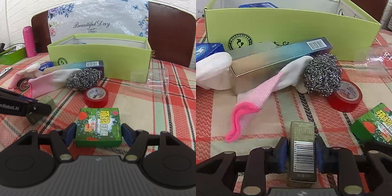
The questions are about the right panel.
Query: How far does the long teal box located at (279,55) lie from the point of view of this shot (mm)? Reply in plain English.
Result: The range from the camera to the long teal box located at (279,55) is 196 millimetres.
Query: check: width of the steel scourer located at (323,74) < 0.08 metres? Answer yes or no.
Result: yes
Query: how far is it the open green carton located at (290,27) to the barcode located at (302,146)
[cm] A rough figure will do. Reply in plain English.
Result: The real-world distance between the open green carton located at (290,27) and the barcode located at (302,146) is approximately 16 centimetres.
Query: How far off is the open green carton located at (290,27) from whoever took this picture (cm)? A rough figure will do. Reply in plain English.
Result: Relative to the camera, the open green carton located at (290,27) sits at a depth of 22 centimetres.
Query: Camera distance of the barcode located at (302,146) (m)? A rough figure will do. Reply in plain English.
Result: From where the picture was taken, the barcode located at (302,146) is about 0.13 metres away.
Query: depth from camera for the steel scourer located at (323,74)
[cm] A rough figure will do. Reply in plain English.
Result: Relative to the camera, the steel scourer located at (323,74) sits at a depth of 20 centimetres.
